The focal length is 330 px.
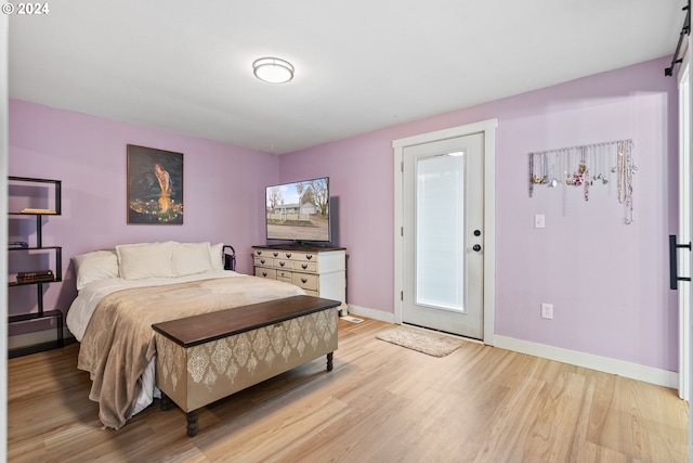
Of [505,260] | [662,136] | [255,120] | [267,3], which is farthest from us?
[255,120]

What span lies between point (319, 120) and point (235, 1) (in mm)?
1925

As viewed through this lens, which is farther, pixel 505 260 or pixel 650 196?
pixel 505 260

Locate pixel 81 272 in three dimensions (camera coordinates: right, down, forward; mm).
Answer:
(-2483, 386, 3092)

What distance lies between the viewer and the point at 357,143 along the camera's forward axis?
166 inches

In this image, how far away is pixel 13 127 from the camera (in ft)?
9.98

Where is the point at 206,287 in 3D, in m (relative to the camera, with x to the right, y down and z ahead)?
(-1.21, 0.48, 2.84)

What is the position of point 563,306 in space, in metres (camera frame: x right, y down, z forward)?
(1.79, 0.62, 2.72)

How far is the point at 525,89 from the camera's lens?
2.84 meters

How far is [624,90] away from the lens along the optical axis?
2.46 meters

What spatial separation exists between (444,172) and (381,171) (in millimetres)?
805

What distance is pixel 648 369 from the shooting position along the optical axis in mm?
2367

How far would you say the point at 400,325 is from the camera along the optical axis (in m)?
3.77

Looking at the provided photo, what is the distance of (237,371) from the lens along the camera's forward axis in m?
1.96

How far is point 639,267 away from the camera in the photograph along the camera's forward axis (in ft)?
7.87

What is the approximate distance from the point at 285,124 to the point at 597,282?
3324 mm

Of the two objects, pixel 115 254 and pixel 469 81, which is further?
pixel 115 254

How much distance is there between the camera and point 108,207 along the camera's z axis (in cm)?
358

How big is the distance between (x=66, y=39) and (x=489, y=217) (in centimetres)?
345

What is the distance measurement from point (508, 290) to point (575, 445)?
4.80ft

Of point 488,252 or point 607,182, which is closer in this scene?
point 607,182

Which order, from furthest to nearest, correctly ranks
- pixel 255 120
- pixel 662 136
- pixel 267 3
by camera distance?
pixel 255 120
pixel 662 136
pixel 267 3

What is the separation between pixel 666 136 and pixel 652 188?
0.36 metres
